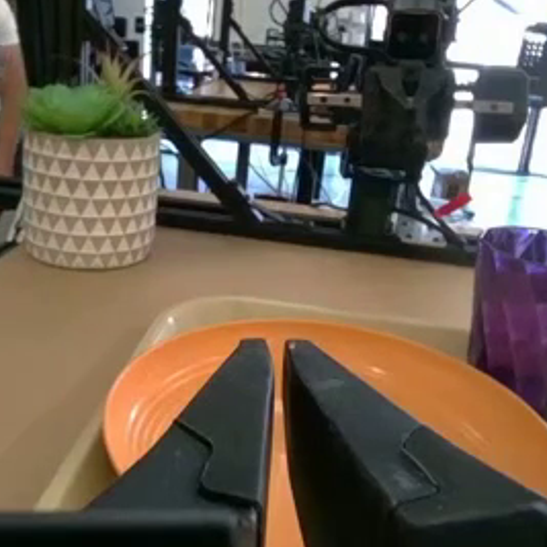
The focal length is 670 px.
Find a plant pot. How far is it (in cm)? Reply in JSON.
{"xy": [91, 175], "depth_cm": 62.1}
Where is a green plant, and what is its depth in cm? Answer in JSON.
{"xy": [91, 111], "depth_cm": 62.8}
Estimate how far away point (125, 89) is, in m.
0.668
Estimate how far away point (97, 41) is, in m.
0.757
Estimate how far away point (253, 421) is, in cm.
7.5
